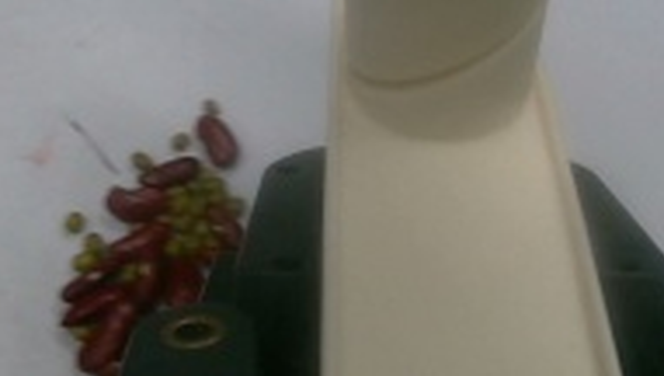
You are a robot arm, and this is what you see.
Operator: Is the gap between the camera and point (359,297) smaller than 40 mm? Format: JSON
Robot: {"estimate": false}
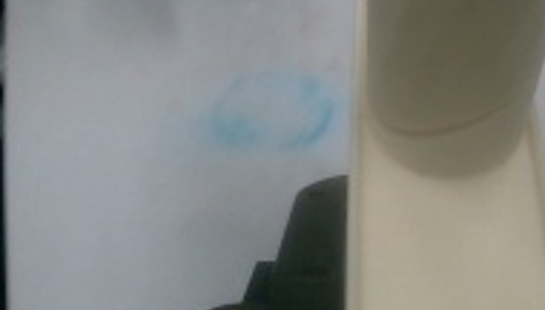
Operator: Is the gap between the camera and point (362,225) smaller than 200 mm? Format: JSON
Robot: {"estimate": true}
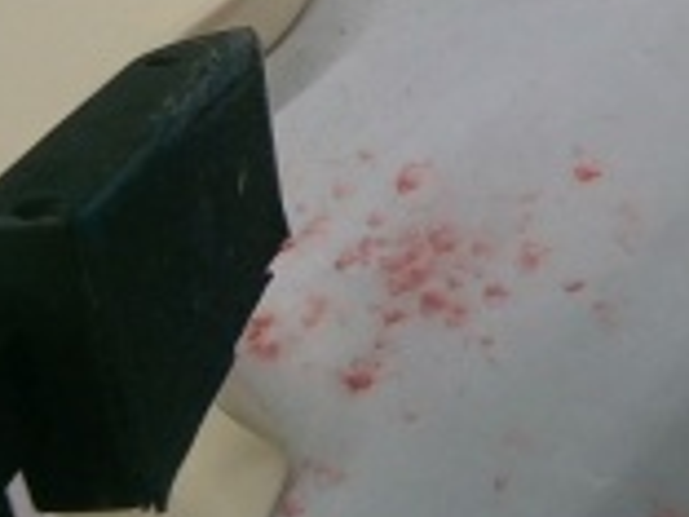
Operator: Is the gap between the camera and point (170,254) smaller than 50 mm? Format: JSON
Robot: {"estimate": false}
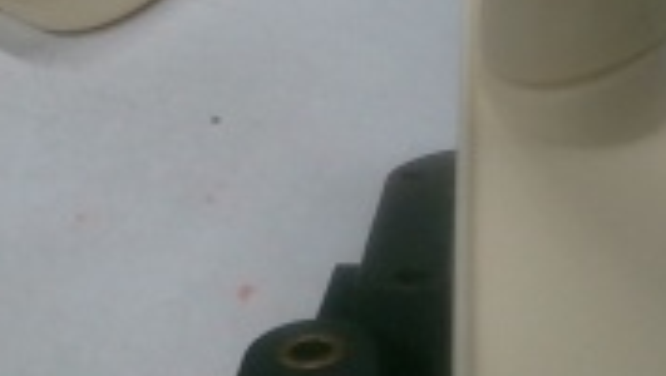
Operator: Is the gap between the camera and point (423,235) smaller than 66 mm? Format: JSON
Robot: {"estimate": false}
